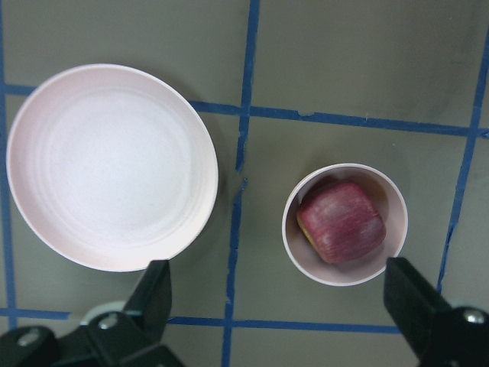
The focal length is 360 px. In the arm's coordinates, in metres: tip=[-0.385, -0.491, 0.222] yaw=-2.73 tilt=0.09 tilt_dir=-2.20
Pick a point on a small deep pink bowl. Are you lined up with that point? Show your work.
Small deep pink bowl: pixel (383, 191)
Going straight down, the gripper lands at: (250, 185)
Error right in the picture: about 0.125 m
Error up in the picture: about -0.002 m
Picture right, in the arm's axes = (cos(yaw), sin(yaw)) = (cos(-2.73), sin(-2.73)) = (-0.916, -0.400)
Picture up, in the arm's axes = (-sin(yaw), cos(yaw)) = (0.400, -0.916)
Move = error right * picture right + error up * picture up = 0.125 * (-0.916, -0.400) + (-0.002) * (0.400, -0.916) = (-0.115, -0.048) m
Goal = tip + move = (-0.385, -0.491) + (-0.115, -0.048) = (-0.500, -0.539) m
Distance to move = sqrt((-0.115)^2 + (-0.048)^2) = 0.125 m
Lined up (within 0.02 m)? 0.125 >= 0.02, so no
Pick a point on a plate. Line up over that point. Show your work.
Plate: pixel (112, 162)
Going straight down, the gripper lands at: (250, 185)
Error right in the picture: about -0.139 m
Error up in the picture: about 0.028 m
Picture right, in the arm's axes = (cos(yaw), sin(yaw)) = (cos(-2.73), sin(-2.73)) = (-0.916, -0.400)
Picture up, in the arm's axes = (-sin(yaw), cos(yaw)) = (0.400, -0.916)
Move = error right * picture right + error up * picture up = -0.139 * (-0.916, -0.400) + 0.028 * (0.400, -0.916) = (0.139, 0.030) m
Goal = tip + move = (-0.385, -0.491) + (0.139, 0.030) = (-0.246, -0.461) m
Distance to move = sqrt(0.139^2 + 0.030^2) = 0.142 m
Lined up before moving (within 0.02 m)? 0.142 >= 0.02, so no
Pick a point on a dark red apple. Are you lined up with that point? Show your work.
Dark red apple: pixel (340, 221)
Going straight down, the gripper lands at: (250, 185)
Error right in the picture: about 0.075 m
Error up in the picture: about -0.023 m
Picture right, in the arm's axes = (cos(yaw), sin(yaw)) = (cos(-2.73), sin(-2.73)) = (-0.916, -0.400)
Picture up, in the arm's axes = (-sin(yaw), cos(yaw)) = (0.400, -0.916)
Move = error right * picture right + error up * picture up = 0.075 * (-0.916, -0.400) + (-0.023) * (0.400, -0.916) = (-0.078, -0.009) m
Goal = tip + move = (-0.385, -0.491) + (-0.078, -0.009) = (-0.463, -0.500) m
Distance to move = sqrt((-0.078)^2 + (-0.009)^2) = 0.079 m
Lined up (within 0.02 m)? 0.079 >= 0.02, so no
